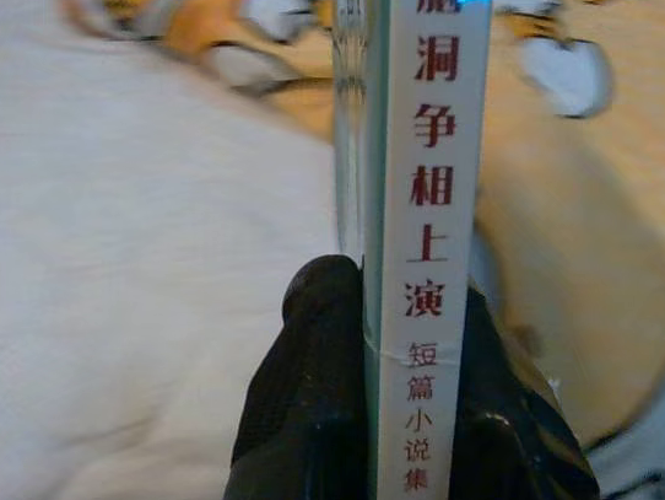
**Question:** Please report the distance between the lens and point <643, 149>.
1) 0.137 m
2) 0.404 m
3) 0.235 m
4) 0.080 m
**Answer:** 2)

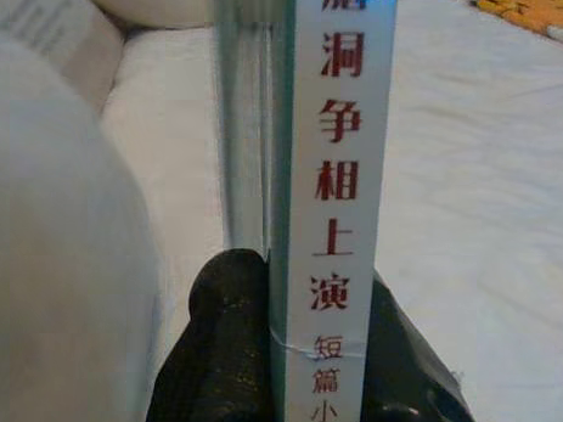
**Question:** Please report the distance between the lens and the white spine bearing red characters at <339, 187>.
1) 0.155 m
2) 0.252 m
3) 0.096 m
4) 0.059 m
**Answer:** 4)

